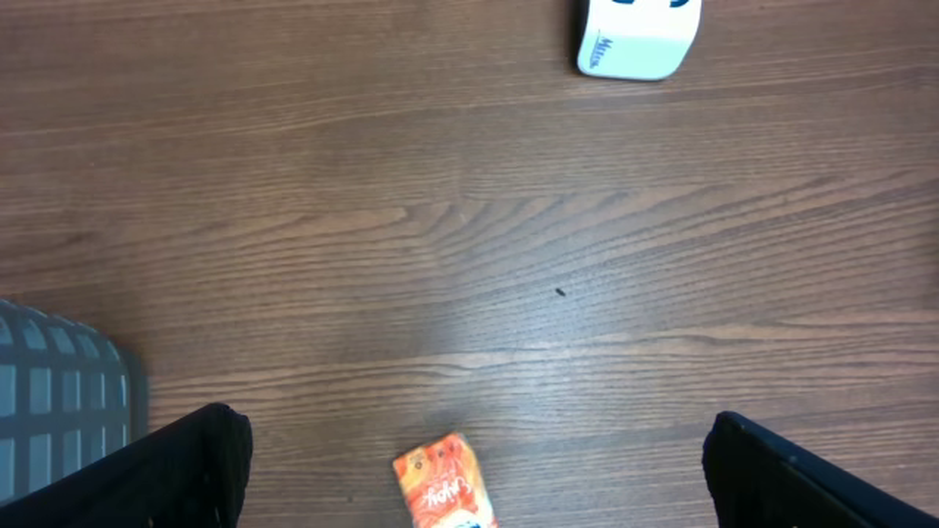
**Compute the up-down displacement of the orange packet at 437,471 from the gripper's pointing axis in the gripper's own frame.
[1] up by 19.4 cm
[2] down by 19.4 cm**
2

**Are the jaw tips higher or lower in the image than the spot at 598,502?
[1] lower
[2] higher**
2

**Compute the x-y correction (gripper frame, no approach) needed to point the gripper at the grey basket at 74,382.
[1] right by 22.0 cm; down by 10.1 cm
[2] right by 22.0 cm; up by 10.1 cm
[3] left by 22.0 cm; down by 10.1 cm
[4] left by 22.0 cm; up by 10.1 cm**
3

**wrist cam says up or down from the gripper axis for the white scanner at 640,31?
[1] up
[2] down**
1

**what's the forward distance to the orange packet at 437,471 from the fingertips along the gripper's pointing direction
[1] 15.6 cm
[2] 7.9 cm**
1

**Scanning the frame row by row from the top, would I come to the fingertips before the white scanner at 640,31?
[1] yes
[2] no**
2

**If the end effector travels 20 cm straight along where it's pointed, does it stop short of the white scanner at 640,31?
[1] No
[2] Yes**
2

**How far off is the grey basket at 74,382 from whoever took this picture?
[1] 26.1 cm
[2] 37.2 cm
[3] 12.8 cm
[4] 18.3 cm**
1

